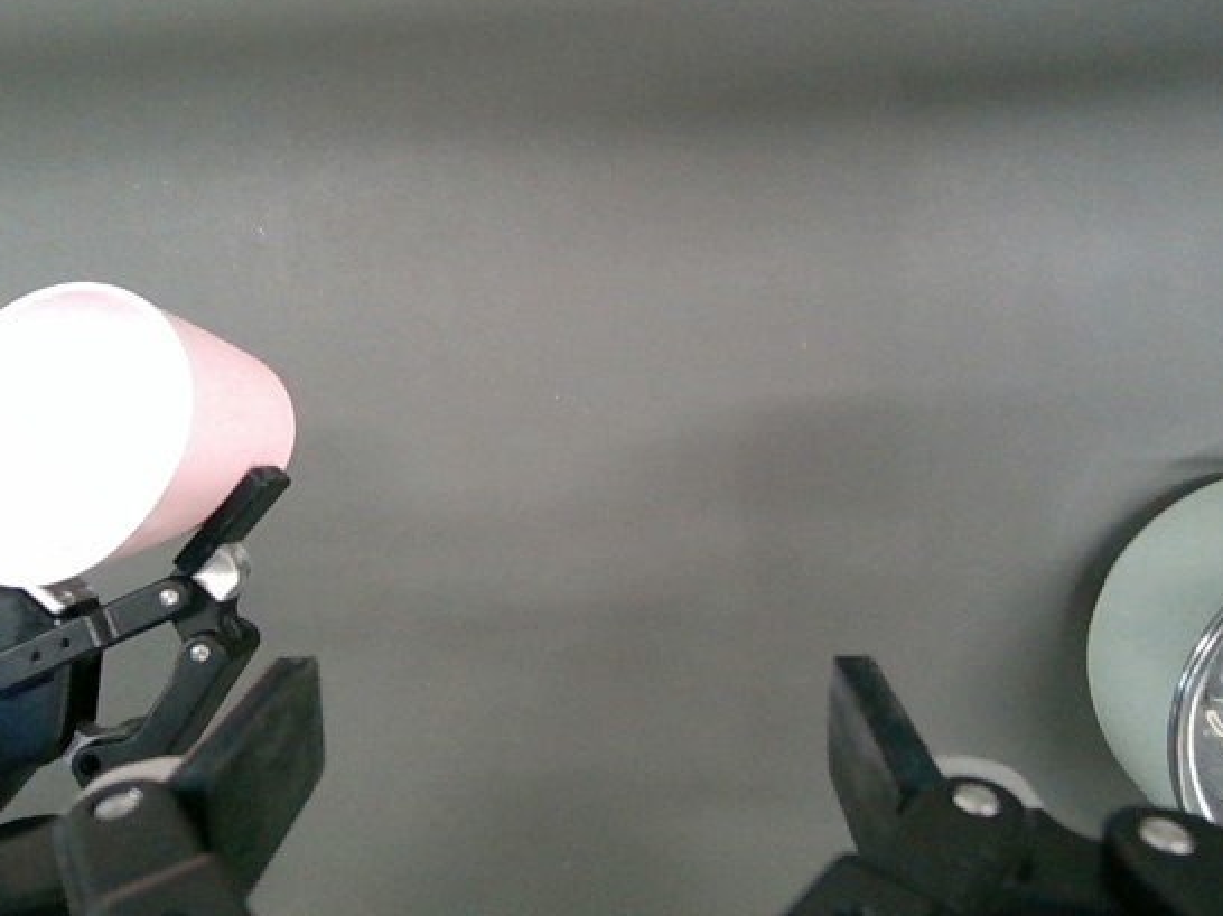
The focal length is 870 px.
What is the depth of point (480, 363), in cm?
60.8
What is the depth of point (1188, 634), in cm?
44.4
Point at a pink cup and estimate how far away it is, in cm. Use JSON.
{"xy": [88, 424], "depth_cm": 26.5}
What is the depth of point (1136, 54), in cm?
52.5
